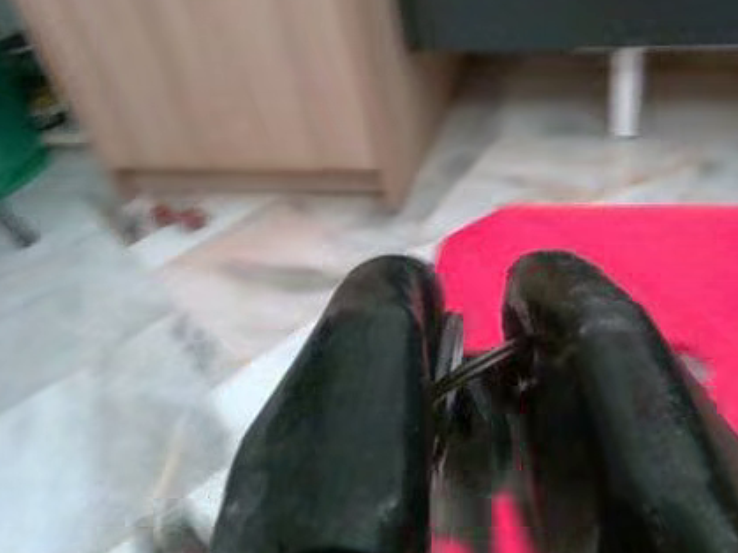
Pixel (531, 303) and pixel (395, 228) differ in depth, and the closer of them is pixel (531, 303).
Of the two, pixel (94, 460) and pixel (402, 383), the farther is pixel (94, 460).
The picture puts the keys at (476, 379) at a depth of 8.3 centimeters.
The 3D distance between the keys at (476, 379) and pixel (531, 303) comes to 1.1 centimeters.
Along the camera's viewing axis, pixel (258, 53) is 108.6 centimeters out.
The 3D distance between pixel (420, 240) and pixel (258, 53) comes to 37.9 centimeters.
